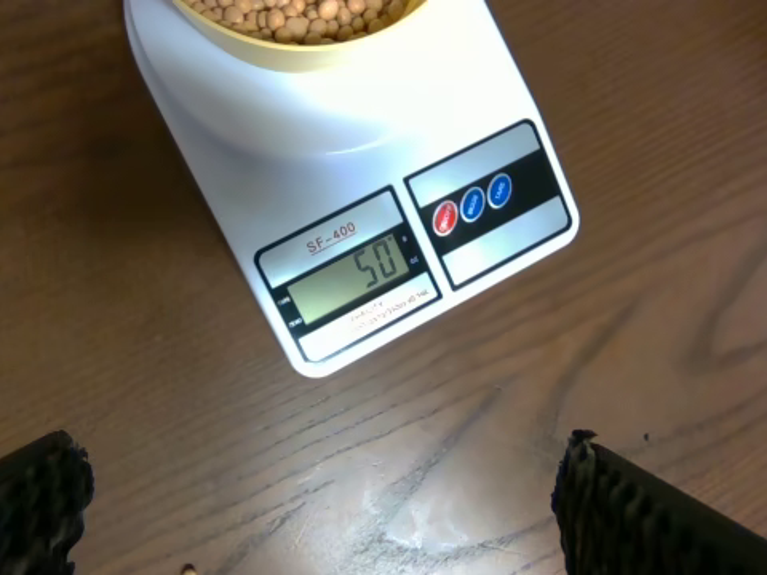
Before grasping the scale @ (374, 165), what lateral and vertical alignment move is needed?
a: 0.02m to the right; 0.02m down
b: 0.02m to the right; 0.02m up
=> b
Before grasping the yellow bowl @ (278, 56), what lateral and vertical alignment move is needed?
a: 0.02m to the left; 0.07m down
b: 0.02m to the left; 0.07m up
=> b
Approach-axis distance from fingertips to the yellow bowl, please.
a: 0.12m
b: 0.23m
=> a
